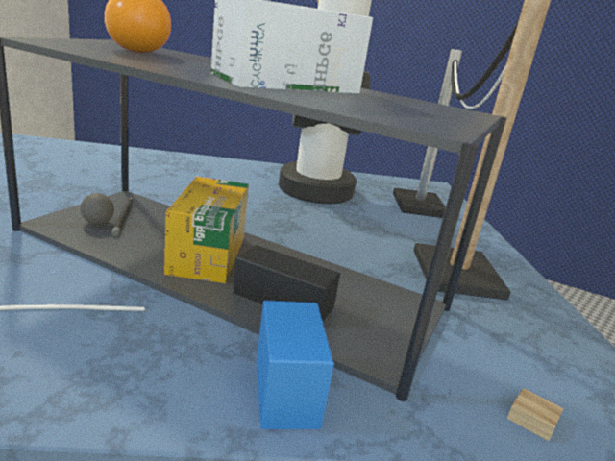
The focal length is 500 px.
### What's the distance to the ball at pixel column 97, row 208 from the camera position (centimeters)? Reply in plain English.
The camera's distance to the ball at pixel column 97, row 208 comes out to 60.3 cm.

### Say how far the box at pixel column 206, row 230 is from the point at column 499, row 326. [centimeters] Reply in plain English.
A straight line from the box at pixel column 206, row 230 to the point at column 499, row 326 would be 33.6 cm long.

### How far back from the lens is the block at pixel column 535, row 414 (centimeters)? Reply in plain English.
As far as I can tell, the block at pixel column 535, row 414 is 40.4 cm from the camera.

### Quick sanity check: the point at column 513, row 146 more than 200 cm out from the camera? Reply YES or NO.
YES

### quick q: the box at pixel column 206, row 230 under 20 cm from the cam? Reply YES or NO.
NO

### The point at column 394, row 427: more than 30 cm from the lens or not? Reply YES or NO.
YES

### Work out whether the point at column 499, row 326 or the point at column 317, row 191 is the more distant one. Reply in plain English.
Between the point at column 499, row 326 and the point at column 317, row 191, the more distant from the lens is the point at column 317, row 191.

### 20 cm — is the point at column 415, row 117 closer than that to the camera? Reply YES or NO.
NO

